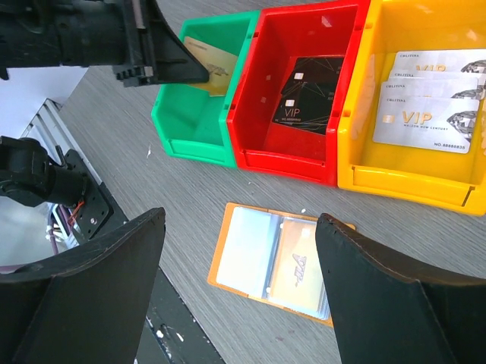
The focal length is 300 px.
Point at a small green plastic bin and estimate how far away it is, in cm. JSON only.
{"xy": [190, 117], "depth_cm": 42.6}
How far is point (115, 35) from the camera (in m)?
0.273
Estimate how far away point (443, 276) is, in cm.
7.1
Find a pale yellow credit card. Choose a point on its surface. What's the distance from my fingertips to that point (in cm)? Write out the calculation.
Where the fingertips would meet: at (238, 217), depth ~ 14.9 cm
Pale yellow credit card: at (298, 282), depth ~ 31.0 cm
Ahead = object depth - fingertip depth = 31.0 - 14.9 = 16.1 cm
Right of the fingertips ~ 5.9 cm
Down from the fingertips ~ 8.7 cm
Distance = sqrt(ahead**2 + right**2 + down**2) = sqrt(16.1**2 + 5.9**2 + 8.7**2) = 19.2 cm
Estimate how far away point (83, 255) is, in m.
0.087
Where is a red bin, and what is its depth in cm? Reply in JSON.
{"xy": [324, 29], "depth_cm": 32.6}
